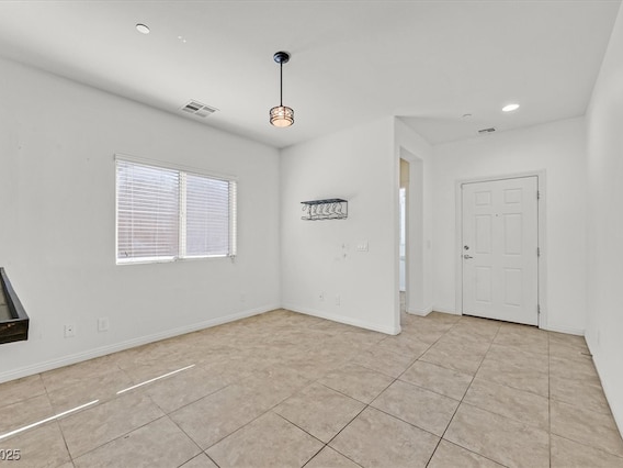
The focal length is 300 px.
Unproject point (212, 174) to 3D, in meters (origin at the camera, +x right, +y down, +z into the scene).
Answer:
(-1.34, -0.81, 4.04)

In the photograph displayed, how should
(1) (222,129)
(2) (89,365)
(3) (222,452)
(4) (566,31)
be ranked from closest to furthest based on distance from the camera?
(3) (222,452) → (4) (566,31) → (2) (89,365) → (1) (222,129)

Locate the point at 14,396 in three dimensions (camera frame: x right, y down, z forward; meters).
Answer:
(-2.26, 1.23, 2.27)

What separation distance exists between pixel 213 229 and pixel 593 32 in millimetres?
4155

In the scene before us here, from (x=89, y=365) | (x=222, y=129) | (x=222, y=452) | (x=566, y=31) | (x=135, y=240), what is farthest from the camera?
(x=222, y=129)

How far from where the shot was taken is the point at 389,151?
373 centimetres

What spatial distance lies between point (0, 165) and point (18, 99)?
60 cm

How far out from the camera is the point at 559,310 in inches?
151

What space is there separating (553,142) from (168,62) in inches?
178

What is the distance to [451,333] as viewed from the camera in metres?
3.74

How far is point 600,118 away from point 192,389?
165 inches

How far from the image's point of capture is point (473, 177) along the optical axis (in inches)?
175

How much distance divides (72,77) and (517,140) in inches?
205

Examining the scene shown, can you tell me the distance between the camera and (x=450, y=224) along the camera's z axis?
15.3 feet

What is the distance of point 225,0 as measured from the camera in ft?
6.36

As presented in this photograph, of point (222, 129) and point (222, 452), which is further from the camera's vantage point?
point (222, 129)

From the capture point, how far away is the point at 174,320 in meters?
3.64

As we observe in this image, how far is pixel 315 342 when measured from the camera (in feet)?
11.3

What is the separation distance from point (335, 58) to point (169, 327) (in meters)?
3.39

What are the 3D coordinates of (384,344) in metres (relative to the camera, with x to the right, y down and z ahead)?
(0.81, 1.23, 3.37)

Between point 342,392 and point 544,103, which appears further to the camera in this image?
point 544,103

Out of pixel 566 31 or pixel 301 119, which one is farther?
pixel 301 119

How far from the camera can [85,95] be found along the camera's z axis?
2958 millimetres
